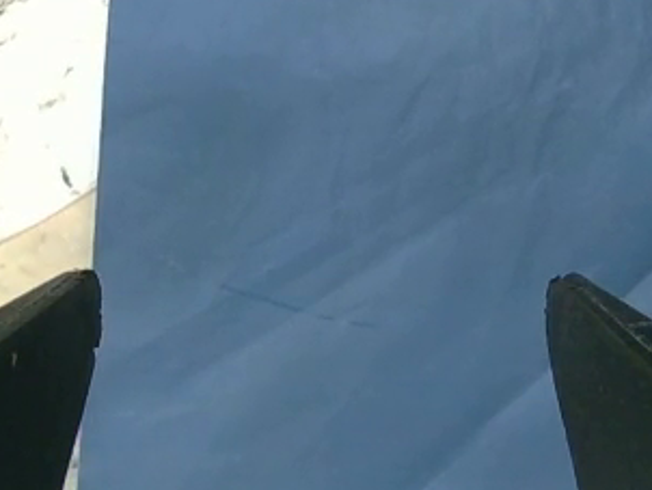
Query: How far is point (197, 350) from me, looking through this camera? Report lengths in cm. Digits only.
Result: 27
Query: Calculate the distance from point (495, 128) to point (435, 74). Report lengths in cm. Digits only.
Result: 3
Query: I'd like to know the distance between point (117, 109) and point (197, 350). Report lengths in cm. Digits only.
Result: 8
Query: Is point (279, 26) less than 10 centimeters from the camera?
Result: No.
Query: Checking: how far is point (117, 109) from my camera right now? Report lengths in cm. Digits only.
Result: 23
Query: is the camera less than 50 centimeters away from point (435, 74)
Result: Yes.
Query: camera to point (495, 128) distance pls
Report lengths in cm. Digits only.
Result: 26
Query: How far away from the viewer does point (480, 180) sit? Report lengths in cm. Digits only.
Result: 27
